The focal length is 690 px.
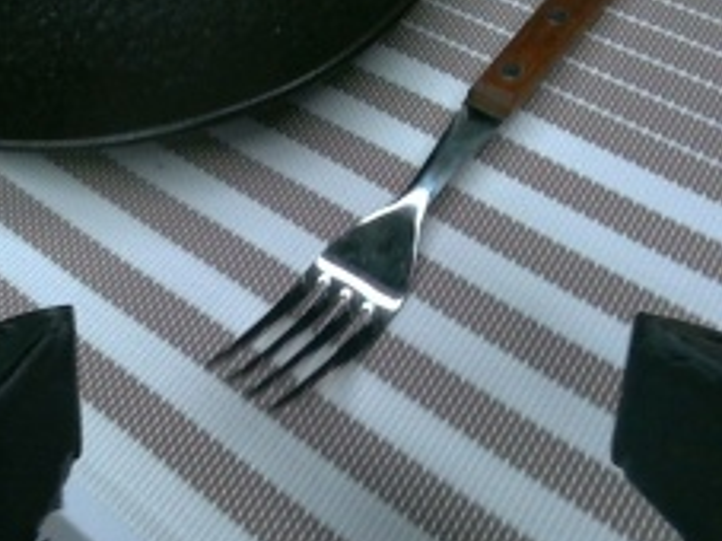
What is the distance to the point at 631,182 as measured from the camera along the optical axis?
0.193 meters

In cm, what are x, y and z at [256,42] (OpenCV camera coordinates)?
(-3.0, -6.4, 19.5)

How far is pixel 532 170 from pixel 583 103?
29 mm

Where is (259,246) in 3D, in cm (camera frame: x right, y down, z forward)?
(-2.7, -0.6, 18.0)

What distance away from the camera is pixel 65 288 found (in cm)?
17.1

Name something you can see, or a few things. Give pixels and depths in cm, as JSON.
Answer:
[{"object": "fork", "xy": [402, 240], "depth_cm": 18.0}]

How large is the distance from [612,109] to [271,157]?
0.318 ft

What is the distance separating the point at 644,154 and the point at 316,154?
0.089 meters

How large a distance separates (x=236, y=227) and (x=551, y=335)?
0.273 ft

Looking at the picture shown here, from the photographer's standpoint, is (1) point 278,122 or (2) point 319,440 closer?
(2) point 319,440

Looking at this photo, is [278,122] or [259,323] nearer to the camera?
[259,323]

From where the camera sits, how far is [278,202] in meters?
0.187

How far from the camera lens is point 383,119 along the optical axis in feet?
0.663

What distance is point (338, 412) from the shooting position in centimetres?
15.8

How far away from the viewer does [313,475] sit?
0.151 m

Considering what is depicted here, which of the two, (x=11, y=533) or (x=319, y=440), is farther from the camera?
(x=319, y=440)

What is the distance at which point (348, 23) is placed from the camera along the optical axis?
7.53 inches

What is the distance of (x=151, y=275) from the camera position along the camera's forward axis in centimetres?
17.4
